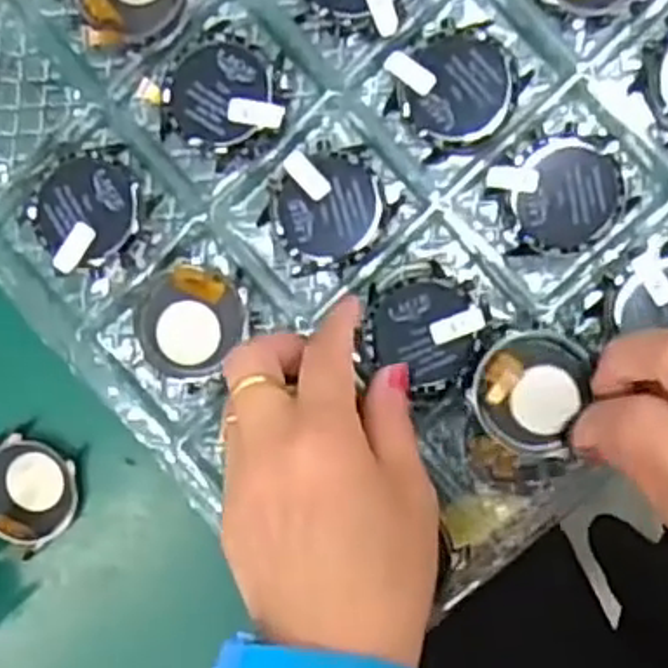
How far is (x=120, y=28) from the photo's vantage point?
0.387 metres

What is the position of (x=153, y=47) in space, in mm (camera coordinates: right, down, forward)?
(-70, -110, 391)

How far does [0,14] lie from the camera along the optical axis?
390 millimetres

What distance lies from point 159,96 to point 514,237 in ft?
0.489

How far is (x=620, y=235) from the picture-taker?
1.255 feet

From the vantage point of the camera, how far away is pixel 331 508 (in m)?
0.304

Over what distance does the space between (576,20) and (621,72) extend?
0.086ft

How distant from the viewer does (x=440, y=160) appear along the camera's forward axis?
1.281ft

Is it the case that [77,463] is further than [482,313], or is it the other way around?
[77,463]

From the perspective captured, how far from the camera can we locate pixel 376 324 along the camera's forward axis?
0.384 m

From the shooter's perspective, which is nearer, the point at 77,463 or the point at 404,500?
the point at 404,500

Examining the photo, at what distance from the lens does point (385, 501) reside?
0.306m

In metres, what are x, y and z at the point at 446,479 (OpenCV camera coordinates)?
(0.044, 0.058, 0.391)

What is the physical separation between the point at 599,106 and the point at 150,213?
17.6cm

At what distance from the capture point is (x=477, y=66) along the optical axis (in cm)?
38.2

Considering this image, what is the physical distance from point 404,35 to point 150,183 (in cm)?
11.2

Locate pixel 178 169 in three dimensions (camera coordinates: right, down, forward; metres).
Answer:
(-0.062, -0.065, 0.397)

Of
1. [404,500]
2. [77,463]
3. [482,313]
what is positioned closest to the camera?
[404,500]

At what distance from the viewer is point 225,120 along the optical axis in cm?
38.5

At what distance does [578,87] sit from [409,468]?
0.532ft

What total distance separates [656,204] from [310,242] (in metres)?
0.131

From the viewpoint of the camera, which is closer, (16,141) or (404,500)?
(404,500)

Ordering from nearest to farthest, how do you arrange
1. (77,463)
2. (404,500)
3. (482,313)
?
(404,500) → (482,313) → (77,463)
